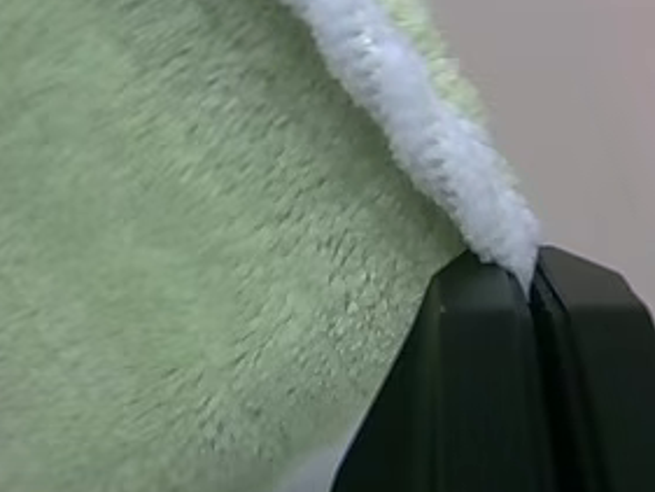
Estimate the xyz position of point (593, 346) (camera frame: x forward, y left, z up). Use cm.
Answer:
(7.1, -2.1, -0.8)

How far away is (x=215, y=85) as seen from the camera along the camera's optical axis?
0.10 m

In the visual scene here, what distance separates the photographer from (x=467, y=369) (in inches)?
2.79

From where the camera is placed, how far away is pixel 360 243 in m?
0.10

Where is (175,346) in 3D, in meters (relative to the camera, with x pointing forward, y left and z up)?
(0.106, 0.017, -0.011)

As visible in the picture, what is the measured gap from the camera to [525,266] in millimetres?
85

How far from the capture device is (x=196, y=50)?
9.5cm

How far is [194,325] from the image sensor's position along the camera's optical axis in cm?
10.5

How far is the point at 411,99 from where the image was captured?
3.30 inches

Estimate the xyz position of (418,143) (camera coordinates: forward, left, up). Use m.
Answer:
(0.085, -0.008, 0.010)

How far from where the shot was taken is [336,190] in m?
0.10

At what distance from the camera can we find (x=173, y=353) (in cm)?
10.6

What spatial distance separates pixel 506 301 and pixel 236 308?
0.04m
